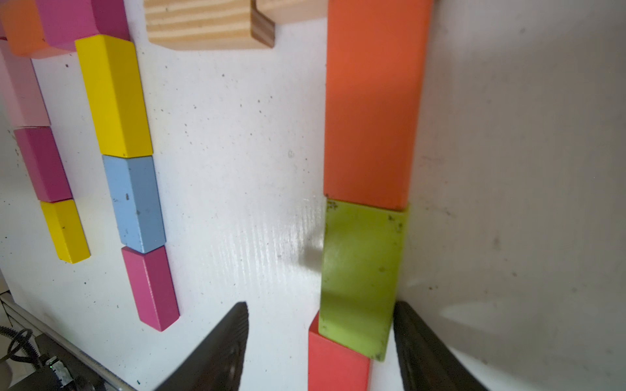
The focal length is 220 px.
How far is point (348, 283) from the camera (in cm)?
8.7
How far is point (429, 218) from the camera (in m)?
0.086
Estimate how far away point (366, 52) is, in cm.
6.7
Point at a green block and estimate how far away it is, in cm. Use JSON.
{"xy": [362, 271], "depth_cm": 8.4}
